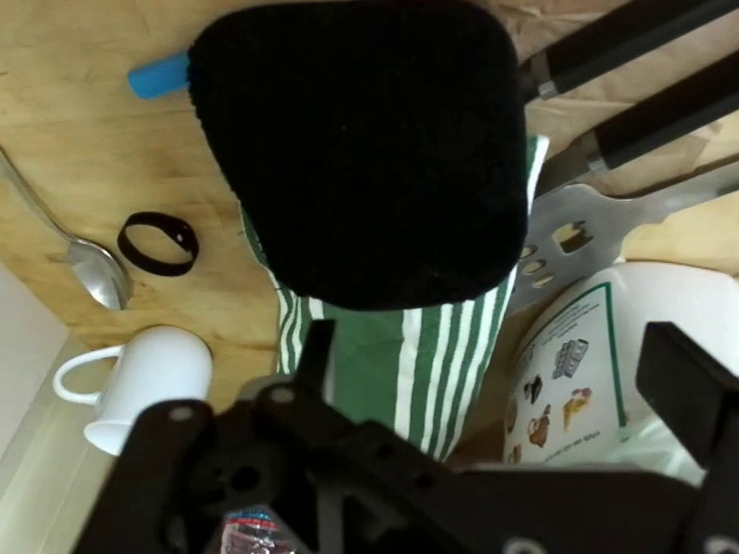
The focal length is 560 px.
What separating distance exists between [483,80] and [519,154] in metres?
0.040

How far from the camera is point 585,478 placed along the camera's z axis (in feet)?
0.306

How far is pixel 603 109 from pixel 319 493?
26.9cm

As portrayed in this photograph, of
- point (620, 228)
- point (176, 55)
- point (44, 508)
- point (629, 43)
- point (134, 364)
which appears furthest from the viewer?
point (44, 508)

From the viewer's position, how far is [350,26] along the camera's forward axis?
25.2cm

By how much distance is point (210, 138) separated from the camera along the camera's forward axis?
295 millimetres

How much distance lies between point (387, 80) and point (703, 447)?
0.644 feet

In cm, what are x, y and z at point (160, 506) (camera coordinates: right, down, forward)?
(-3.1, 3.4, 8.5)

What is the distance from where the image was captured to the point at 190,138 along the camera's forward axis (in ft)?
1.129

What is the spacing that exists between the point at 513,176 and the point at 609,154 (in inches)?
2.30

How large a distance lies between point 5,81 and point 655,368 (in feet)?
1.188

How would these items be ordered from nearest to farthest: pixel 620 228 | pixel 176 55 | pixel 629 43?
pixel 629 43
pixel 176 55
pixel 620 228

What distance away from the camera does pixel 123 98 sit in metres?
0.328

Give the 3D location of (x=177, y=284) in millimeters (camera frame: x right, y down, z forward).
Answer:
(-155, 6, 460)

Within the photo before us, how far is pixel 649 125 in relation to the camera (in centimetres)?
28.2

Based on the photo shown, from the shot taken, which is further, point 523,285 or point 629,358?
point 523,285

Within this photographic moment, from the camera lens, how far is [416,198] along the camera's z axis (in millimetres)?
289

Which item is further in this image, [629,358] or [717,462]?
[629,358]

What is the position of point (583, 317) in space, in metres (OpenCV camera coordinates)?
(0.138, 0.026, 0.363)

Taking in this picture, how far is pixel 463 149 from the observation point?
10.67 inches

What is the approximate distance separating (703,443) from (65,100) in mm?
355

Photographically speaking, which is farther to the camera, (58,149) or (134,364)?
(134,364)

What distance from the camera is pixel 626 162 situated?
0.292 meters
